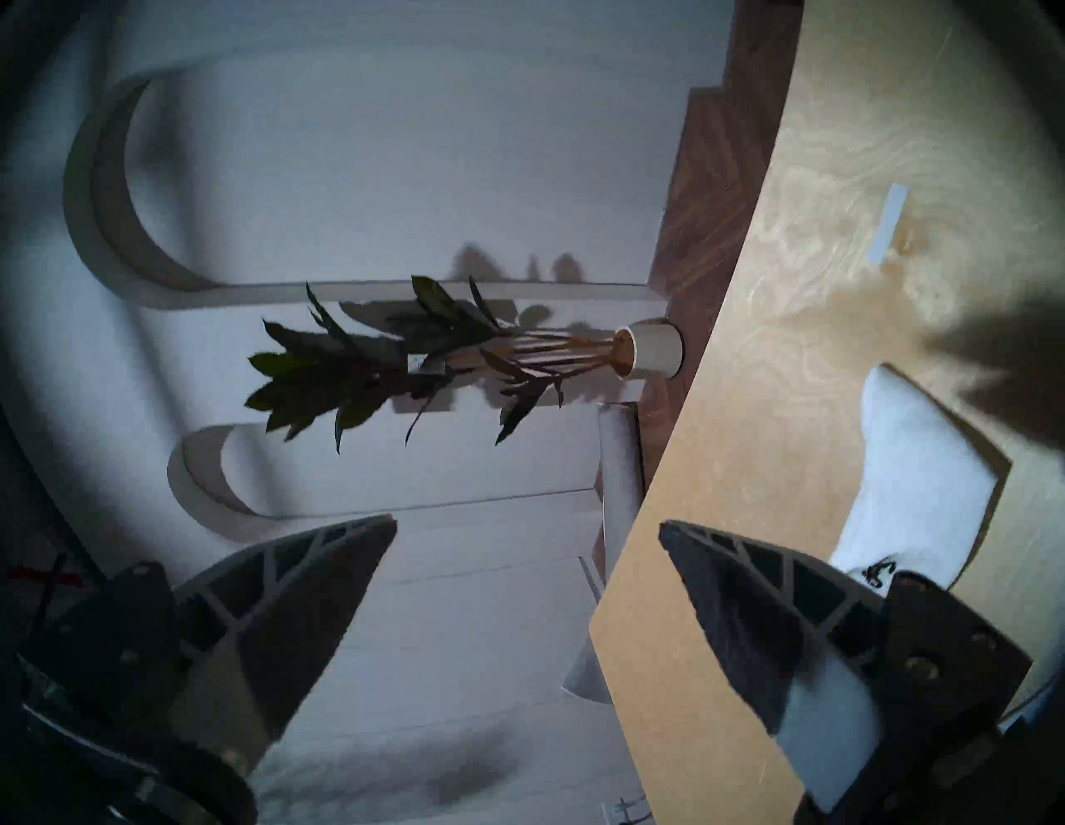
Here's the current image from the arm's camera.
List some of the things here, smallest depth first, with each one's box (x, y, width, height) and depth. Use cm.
- green potted plant: [246, 276, 434, 177], 138.4 cm
- white plant pot: [615, 319, 69, 60], 151.2 cm
- grey rolled material: [562, 404, 83, 300], 190.6 cm

